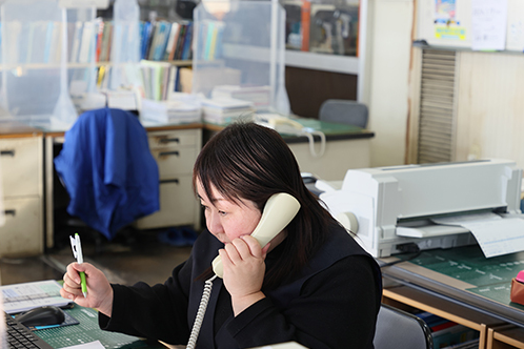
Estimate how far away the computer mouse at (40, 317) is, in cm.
161.4
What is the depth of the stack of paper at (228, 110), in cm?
481.6
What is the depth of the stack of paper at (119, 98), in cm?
473.4
